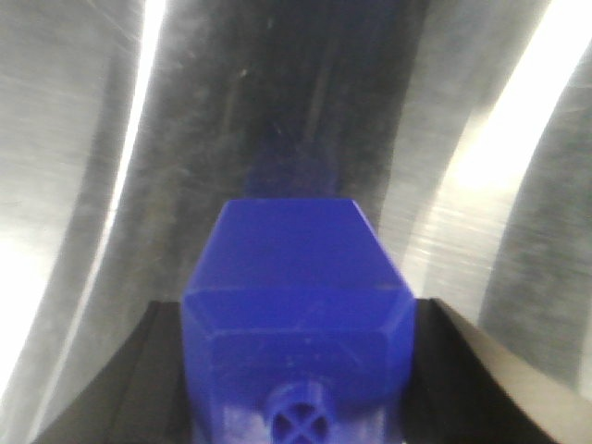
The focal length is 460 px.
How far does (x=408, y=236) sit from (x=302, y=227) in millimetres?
96

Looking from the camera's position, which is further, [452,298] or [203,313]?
[452,298]

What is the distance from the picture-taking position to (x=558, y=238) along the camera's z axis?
0.20 meters

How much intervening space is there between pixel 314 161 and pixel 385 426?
118 mm

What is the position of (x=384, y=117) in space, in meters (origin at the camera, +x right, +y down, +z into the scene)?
(0.035, -0.036, 0.183)

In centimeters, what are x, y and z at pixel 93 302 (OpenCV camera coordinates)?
(-8.3, 3.9, 19.0)

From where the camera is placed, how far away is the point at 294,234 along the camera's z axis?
104mm

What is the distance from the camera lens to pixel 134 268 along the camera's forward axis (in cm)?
18.9

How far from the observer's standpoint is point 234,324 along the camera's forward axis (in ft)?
0.24

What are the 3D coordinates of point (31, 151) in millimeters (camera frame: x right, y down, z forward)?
(-102, -22, 178)

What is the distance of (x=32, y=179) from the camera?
0.590ft

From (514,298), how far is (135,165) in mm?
168

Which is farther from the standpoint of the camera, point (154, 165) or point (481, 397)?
point (154, 165)

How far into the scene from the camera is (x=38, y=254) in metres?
0.18

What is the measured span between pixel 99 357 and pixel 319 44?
0.16 metres

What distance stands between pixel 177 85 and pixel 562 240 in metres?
0.17

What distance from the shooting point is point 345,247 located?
0.10m

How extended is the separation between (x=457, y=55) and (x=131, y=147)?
0.433ft

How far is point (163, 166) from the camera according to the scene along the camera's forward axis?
0.598ft

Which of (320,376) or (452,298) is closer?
(320,376)

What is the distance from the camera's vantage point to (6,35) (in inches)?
6.65
